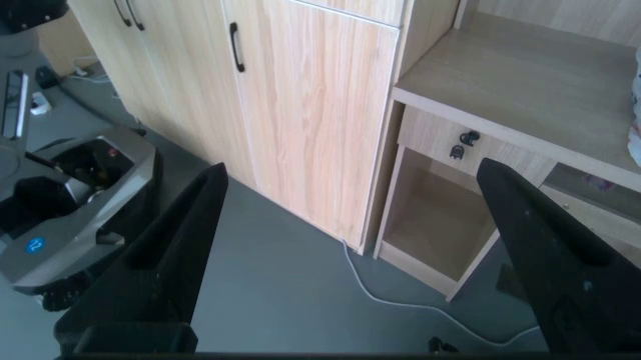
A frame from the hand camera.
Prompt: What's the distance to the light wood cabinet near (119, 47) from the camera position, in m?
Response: about 1.128 meters

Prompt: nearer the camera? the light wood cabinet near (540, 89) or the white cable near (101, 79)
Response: the light wood cabinet

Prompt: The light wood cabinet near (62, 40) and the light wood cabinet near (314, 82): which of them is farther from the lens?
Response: the light wood cabinet near (62, 40)

